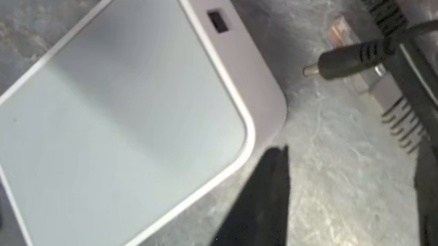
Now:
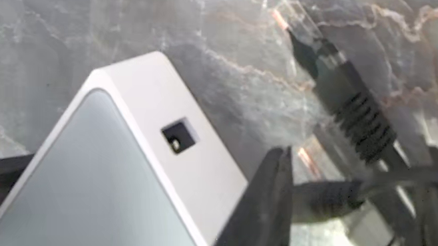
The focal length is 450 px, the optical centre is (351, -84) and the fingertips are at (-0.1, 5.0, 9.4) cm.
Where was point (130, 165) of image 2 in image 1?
[176, 38]
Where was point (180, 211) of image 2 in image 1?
[223, 77]
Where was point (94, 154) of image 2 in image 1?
[141, 25]
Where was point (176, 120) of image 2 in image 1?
[213, 8]
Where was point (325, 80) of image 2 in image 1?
out of view
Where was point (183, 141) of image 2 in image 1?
[222, 25]
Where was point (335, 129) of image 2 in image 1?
[361, 10]
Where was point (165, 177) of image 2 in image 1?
[211, 48]
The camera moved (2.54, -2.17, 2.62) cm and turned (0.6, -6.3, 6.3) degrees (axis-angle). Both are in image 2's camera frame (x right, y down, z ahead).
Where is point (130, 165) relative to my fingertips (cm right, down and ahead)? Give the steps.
In image 1: (176, 38)
Lens distortion: small
Without the rotation = (176, 38) rotated by (-0.6, 6.3, -6.3) degrees = (244, 54)
Disparity in x = 244 − 130 = 114 px
Pixels from centre = 244 − 351 = -107 px
Depth = (focal length × move right − pixels from centre × move ahead) ÷ disparity = (450 × 2.54 − (-107) × 2.62) ÷ 114 = (1143 − (-280.34)) ÷ 114 = 1423.34 ÷ 114 = 12.5 cm
Right of the camera ≈ -6.2 cm
Down from the camera ≈ 6.5 cm
From the fingertips = (right, down, depth) − fingertips = (-6.2, 6.5, 12.5) − (-0.1, 5.0, 9.4) = (-6.1, 1.5, 3.1) cm
Is that point where the fingertips would close? no
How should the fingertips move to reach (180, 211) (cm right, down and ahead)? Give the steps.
In image 1: (223, 77)
Lens distortion: small
Without the rotation = (223, 77) rotated by (-0.6, 6.3, -6.3) degrees = (293, 89)
Disparity in y = 89 − 211 = -122 px
Pixels from centre = 89 − (-84) = 173 px
Depth = (focal length × move down − pixels from centre × move ahead) ÷ disparity = (450 × (-2.17) − 173 × 2.62) ÷ (-122) = (-976.5 − 453.26) ÷ (-122) = -1429.76 ÷ (-122) = 11.7 cm
Right of the camera ≈ -4.5 cm
Down from the camera ≈ 7.2 cm
From the fingertips = (right, down, depth) − fingertips = (-4.5, 7.2, 11.7) − (-0.1, 5.0, 9.4) = (-4.4, 2.2, 2.3) cm
Is that point where the fingertips would close? no
